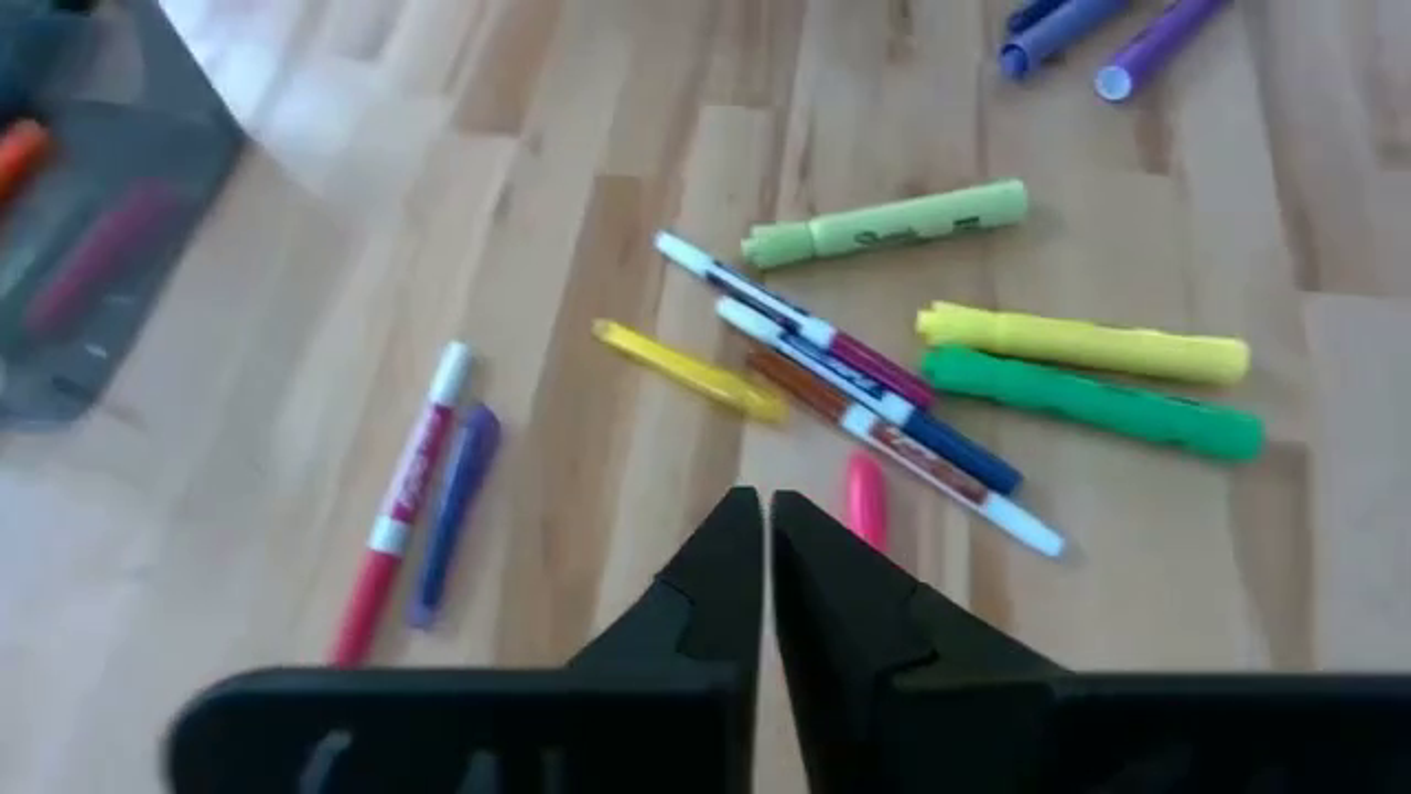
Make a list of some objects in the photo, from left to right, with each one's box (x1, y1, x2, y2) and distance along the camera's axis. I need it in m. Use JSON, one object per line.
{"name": "red marker", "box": [331, 342, 472, 666], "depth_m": 0.271}
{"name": "blue pen", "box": [408, 404, 500, 629], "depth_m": 0.281}
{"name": "yellow highlighter", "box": [593, 320, 787, 423], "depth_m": 0.285}
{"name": "purple marker", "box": [655, 232, 935, 408], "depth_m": 0.280}
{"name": "light green highlighter", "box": [741, 179, 1030, 269], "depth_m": 0.303}
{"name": "pink highlighter", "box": [847, 452, 888, 554], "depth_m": 0.268}
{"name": "yellow highlighter", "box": [917, 302, 1250, 386], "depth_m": 0.275}
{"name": "green highlighter", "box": [922, 346, 1263, 461], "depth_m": 0.257}
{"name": "purple marker", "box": [1096, 0, 1228, 104], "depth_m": 0.337}

